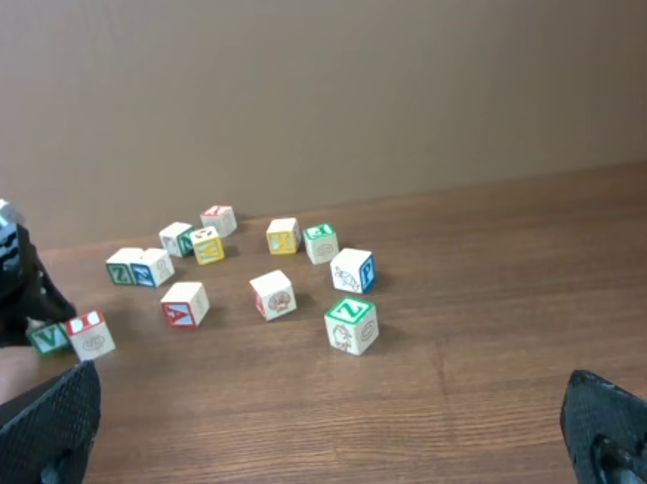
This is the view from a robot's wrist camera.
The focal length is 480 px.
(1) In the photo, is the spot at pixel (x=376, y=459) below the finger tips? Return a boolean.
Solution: True
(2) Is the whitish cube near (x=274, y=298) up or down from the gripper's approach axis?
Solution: down
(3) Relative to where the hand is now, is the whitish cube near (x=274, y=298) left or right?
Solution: left
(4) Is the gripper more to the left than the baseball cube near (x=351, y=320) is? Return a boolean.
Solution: True
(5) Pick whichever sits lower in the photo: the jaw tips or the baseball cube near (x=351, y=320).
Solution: The jaw tips
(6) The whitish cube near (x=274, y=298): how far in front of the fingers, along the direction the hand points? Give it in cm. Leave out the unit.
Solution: 28.6
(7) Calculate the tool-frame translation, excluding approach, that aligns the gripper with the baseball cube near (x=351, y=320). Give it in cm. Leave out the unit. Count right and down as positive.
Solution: (1.4, 15.4)
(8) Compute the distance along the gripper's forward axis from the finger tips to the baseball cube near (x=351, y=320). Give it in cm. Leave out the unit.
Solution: 23.0
